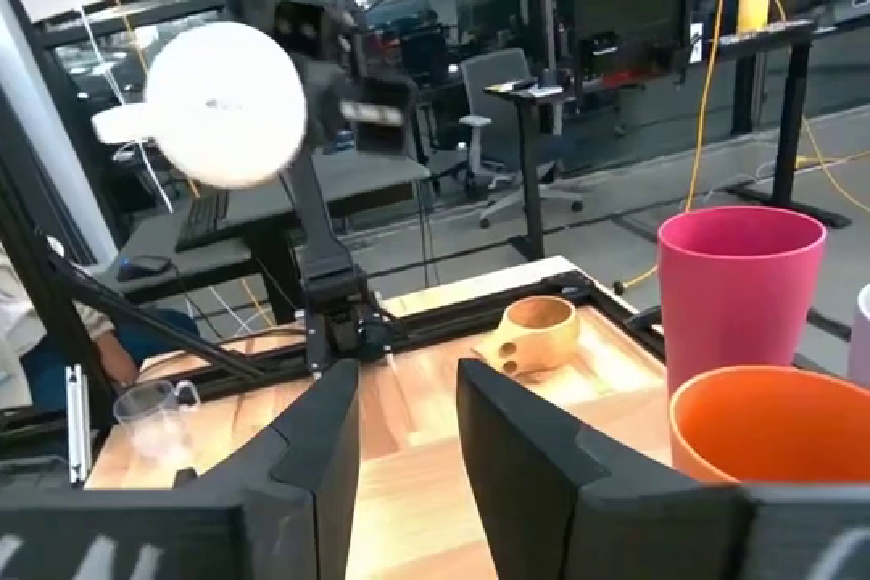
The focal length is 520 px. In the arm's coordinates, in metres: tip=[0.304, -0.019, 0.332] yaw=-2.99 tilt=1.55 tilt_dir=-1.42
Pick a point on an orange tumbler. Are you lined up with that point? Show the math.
Orange tumbler: pixel (767, 421)
Where the gripper would land if lowered straight down: below the picture
Offset right in the picture ≈ 0.147 m
Offset up in the picture ≈ 0.096 m
Picture right, in the arm's axes = (cos(yaw), sin(yaw)) = (cos(-2.99), sin(-2.99)) = (-0.989, -0.151)
Picture up, in the arm's axes = (-sin(yaw), cos(yaw)) = (0.151, -0.989)
Move = offset right × picture right + offset up × picture up = 0.147 × (-0.989, -0.151) + 0.096 × (0.151, -0.989) = (-0.131, -0.117) m
Target = tip + move = (0.304, -0.019) + (-0.131, -0.117) = (0.173, -0.136) m
Distance to move = √((-0.131)² + (-0.117)²) = 0.176 m
Lined up (within 0.02 m)? 0.176 ≥ 0.02, so no
